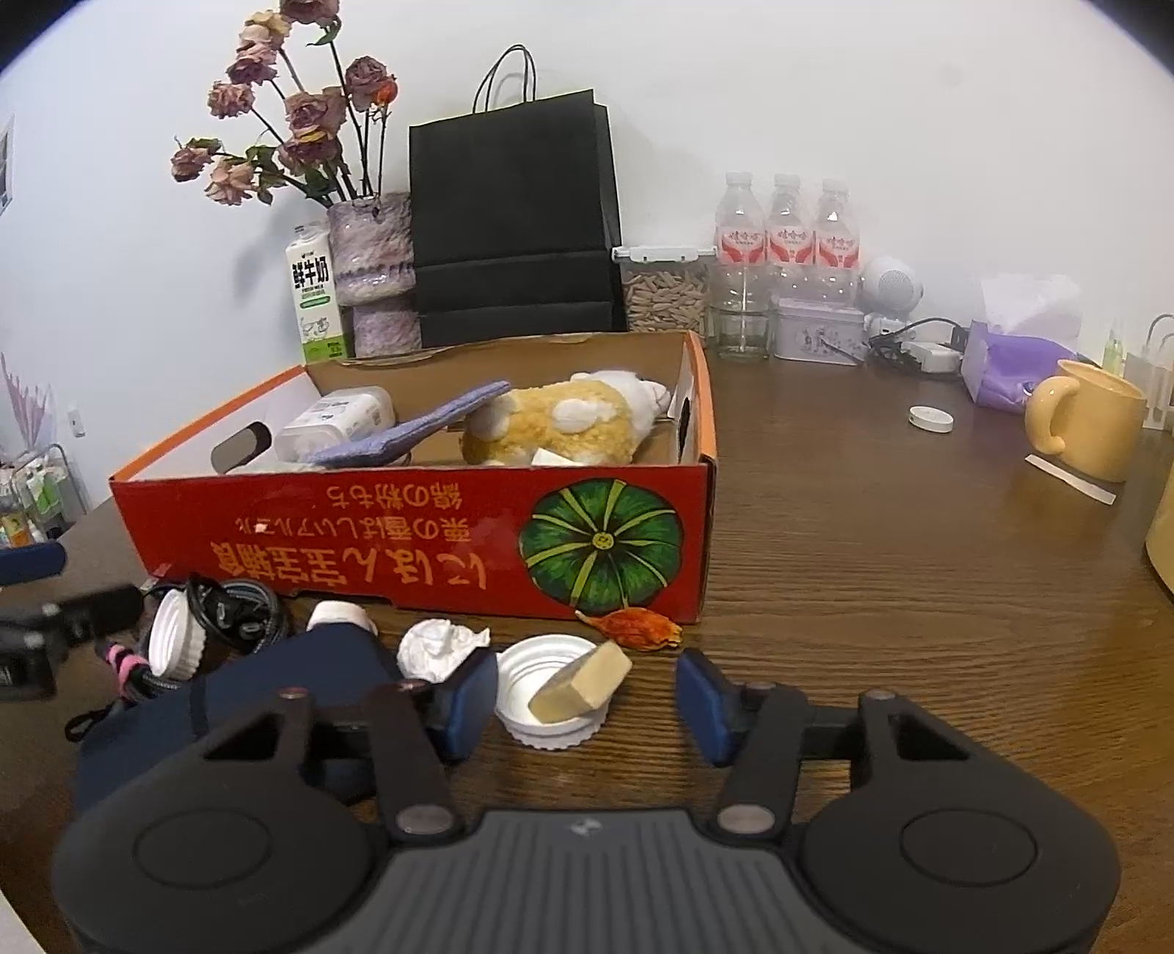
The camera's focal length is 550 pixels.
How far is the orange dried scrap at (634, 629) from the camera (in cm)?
22.0
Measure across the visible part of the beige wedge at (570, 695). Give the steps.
Actual size ~ 3.5 cm
Edge pixels: (536, 718), (630, 657)
Size in the image = sqrt((630 - 536)**2 + (718 - 657)**2) = 112 px
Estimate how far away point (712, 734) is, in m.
0.092
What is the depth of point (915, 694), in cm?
16.9
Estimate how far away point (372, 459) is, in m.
0.237
